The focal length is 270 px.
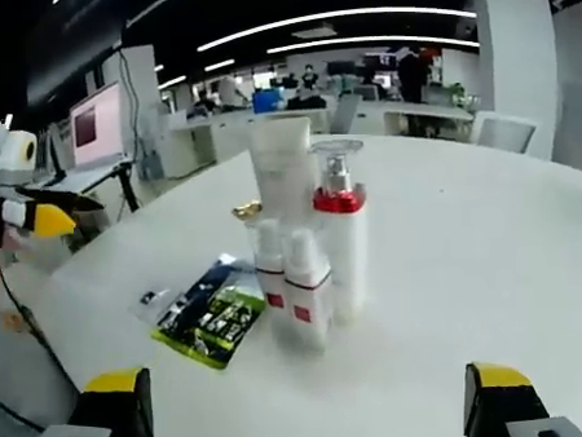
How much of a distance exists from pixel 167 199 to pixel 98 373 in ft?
1.763

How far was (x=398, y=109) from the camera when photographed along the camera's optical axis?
232.9 cm

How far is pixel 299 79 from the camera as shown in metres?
5.009

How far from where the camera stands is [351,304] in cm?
24.5

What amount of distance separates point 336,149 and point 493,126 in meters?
1.113

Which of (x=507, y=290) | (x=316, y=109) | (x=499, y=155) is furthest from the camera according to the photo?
(x=316, y=109)

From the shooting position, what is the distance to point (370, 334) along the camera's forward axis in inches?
9.29

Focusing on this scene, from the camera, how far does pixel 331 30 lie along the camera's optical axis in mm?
4455

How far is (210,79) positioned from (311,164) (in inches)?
235.46

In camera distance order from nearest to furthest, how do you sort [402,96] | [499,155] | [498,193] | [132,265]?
1. [132,265]
2. [498,193]
3. [499,155]
4. [402,96]

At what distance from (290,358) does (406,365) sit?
10.5 centimetres

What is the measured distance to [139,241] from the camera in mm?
495

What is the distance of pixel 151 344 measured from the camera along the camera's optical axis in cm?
25.4

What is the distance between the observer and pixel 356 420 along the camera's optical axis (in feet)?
0.526

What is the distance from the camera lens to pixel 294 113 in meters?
2.593

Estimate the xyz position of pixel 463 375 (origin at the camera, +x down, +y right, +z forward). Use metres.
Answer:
(0.131, 0.147, 0.171)

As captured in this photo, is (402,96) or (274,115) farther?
(402,96)

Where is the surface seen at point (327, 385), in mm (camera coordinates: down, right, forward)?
(137, 29, 194)

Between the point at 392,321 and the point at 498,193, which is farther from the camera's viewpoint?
the point at 498,193

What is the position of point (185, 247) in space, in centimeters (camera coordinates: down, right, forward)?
(4.6, -17.9, 44.0)

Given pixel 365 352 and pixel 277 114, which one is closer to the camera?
pixel 365 352

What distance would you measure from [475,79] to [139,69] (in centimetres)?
552.0

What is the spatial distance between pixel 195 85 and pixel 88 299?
5.775 m
